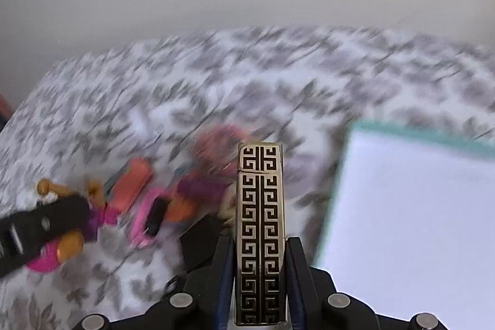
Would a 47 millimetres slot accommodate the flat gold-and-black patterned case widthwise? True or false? True.
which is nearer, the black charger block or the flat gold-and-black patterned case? The flat gold-and-black patterned case.
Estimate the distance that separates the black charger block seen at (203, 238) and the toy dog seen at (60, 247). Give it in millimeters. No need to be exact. 134 millimetres.
